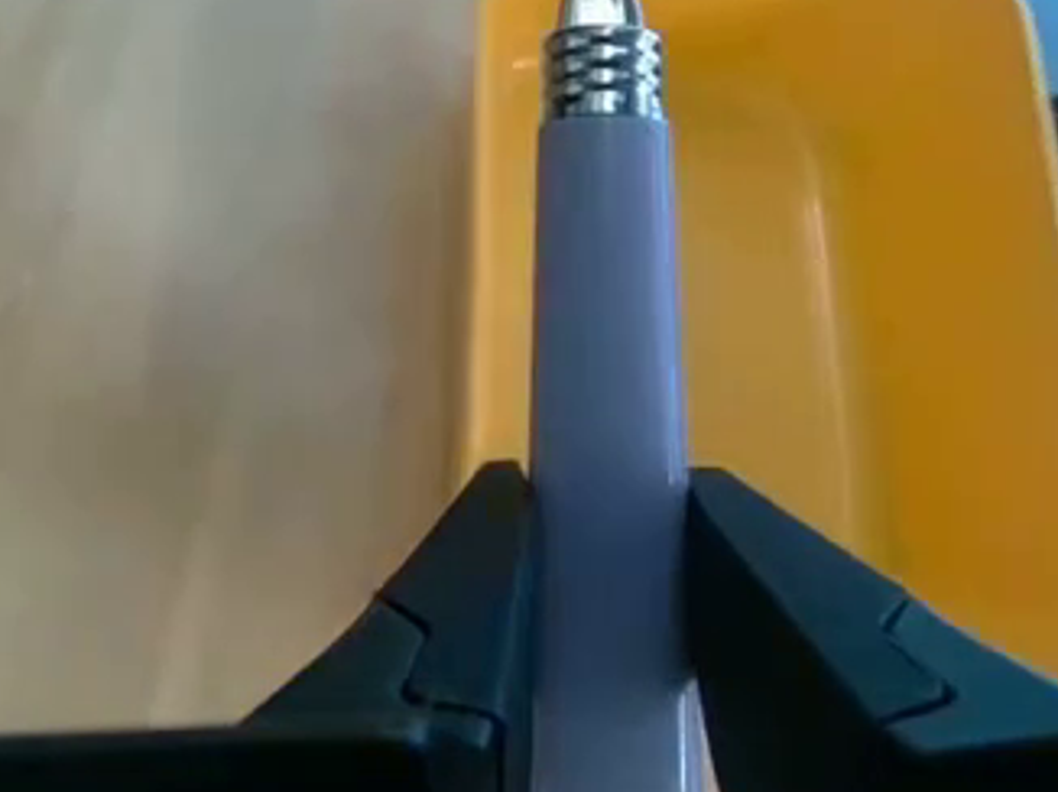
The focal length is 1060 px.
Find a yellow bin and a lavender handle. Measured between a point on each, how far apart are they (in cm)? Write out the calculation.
Yellow bin: pixel (890, 365), depth ≈ 28.8 cm
Lavender handle: pixel (618, 715), depth ≈ 8.9 cm
Gap in the image plane ≈ 9.3 cm
Depth gap = 28.8 - 8.9 = 19.9 cm
Distance = sqrt(gap in the image plane^2 + depth gap^2) = sqrt(9.3^2 + 19.9^2) = 22.0 cm
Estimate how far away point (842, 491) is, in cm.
28.9
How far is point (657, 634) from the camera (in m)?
0.09
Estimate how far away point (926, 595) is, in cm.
25.5
